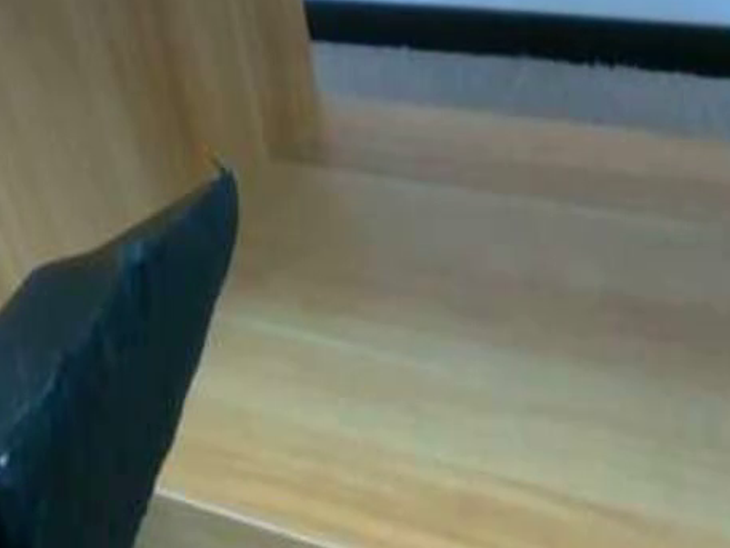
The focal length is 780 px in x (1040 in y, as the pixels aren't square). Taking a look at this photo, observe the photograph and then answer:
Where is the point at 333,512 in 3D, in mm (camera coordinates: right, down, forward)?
(-17, 108, 487)

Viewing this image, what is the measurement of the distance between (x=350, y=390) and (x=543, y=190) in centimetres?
22.0

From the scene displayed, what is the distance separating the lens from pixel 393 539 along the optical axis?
46.5 cm

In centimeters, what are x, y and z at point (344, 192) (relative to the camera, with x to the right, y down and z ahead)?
(-1.7, -5.6, 71.2)

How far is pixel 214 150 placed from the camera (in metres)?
0.708

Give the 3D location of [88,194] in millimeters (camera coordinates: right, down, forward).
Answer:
(-197, -45, 601)

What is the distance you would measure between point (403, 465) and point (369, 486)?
0.023 metres

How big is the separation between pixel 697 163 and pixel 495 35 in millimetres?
438

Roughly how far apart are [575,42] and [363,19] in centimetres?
31.9

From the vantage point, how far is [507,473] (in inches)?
18.66

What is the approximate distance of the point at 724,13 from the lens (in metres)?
0.861

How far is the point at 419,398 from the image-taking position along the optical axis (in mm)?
531

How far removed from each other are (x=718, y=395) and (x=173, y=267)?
445mm

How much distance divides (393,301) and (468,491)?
0.513 feet

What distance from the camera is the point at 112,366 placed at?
9.7cm

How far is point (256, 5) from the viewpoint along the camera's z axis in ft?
2.418

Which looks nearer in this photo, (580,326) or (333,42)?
(580,326)

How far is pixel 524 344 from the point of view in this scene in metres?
0.542

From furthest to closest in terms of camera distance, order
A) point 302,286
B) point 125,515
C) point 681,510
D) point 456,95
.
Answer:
point 456,95 → point 302,286 → point 681,510 → point 125,515

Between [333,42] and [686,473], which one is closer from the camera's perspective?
[686,473]

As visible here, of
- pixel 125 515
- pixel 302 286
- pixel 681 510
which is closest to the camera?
pixel 125 515

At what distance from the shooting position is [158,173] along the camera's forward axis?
65.7 centimetres
